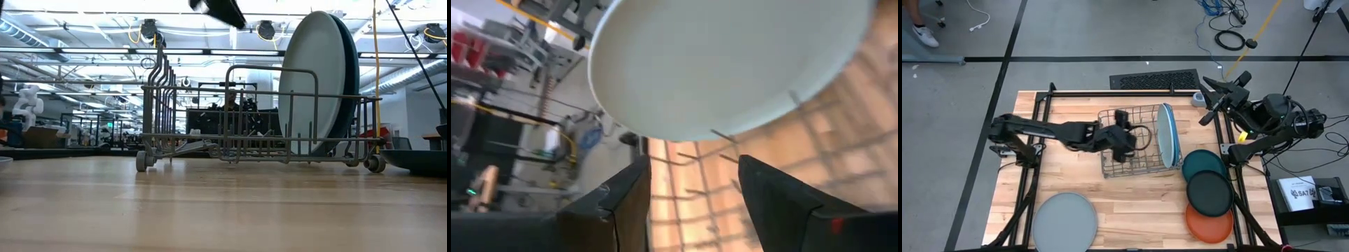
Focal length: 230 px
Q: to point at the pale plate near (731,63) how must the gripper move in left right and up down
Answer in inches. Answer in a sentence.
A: It needs 2 inches right and 2 inches up.
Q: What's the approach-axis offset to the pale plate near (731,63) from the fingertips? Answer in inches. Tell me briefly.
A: 5 inches forward.
